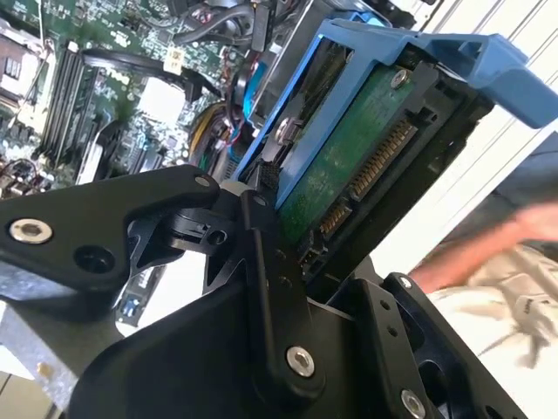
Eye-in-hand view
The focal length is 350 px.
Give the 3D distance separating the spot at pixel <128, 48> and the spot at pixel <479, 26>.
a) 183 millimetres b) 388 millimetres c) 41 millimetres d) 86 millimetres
b
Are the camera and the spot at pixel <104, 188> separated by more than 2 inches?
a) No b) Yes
b
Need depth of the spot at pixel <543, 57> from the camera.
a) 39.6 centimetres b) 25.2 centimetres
a
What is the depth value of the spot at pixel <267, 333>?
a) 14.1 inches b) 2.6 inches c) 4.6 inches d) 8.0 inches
b
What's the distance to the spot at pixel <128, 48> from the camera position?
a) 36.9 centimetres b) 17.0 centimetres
a
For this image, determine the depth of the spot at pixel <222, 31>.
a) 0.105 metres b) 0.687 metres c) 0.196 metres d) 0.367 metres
d
